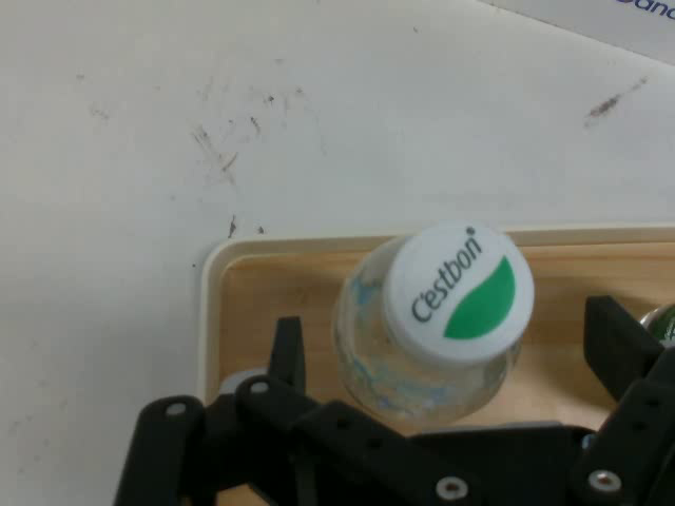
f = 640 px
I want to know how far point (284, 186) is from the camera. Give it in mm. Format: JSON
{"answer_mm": 344}
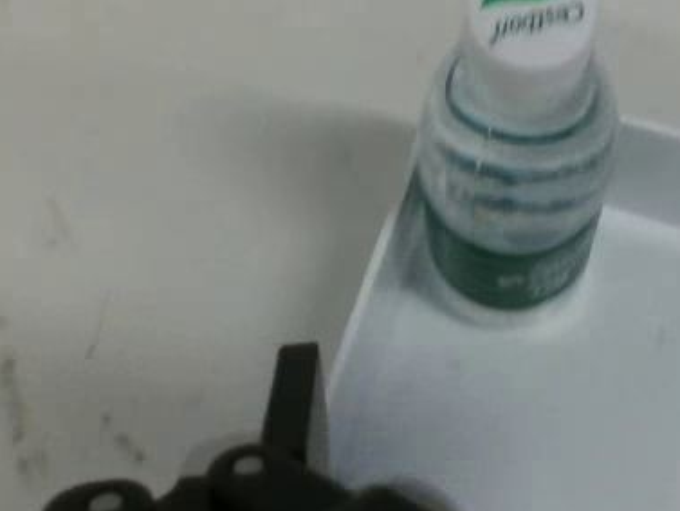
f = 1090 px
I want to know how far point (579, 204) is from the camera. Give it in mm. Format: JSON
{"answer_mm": 313}
